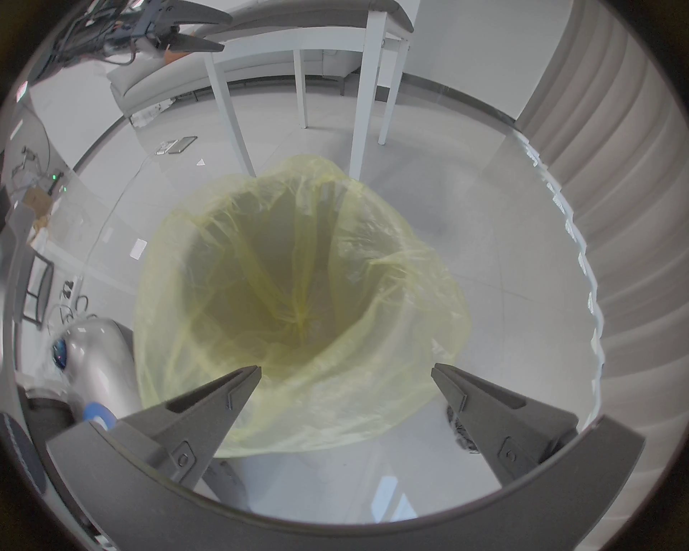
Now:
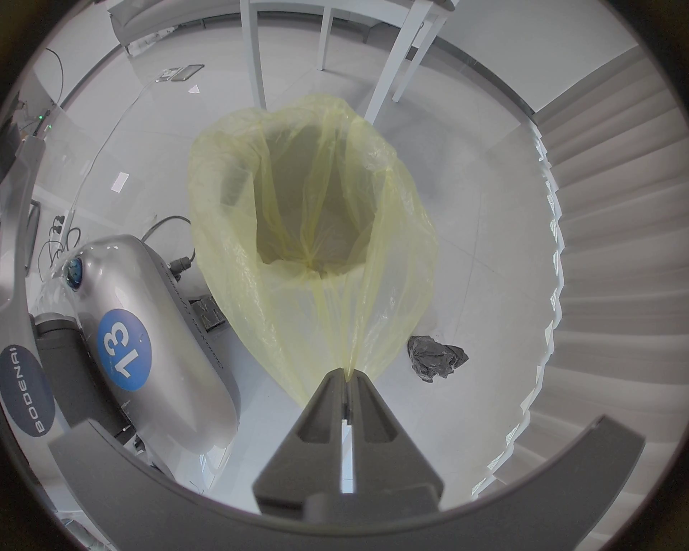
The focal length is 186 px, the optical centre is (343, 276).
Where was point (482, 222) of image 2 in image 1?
[501, 247]
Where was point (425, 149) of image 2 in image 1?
[422, 185]
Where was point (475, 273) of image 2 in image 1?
[508, 307]
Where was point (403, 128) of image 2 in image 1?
[395, 169]
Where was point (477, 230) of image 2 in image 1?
[497, 257]
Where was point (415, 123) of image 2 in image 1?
[406, 162]
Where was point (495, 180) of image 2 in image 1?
[500, 198]
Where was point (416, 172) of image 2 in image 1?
[418, 211]
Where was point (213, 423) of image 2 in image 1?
out of view
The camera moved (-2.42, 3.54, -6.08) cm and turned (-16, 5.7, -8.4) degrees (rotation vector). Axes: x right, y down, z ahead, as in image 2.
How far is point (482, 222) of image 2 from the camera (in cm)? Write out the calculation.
Same point in image 1: (501, 247)
Lens distortion: too large to triangulate
Estimated depth ≈ 54.1 cm
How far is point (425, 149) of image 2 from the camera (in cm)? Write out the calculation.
Same point in image 1: (422, 185)
Lens distortion: too large to triangulate
Estimated depth ≈ 52.9 cm
